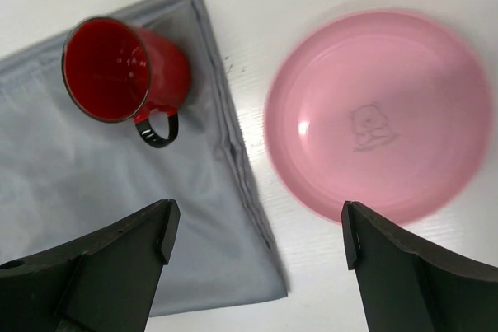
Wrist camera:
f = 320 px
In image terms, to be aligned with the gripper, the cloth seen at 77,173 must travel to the right.
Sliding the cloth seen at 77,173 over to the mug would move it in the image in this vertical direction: up.
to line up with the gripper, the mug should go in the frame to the right.
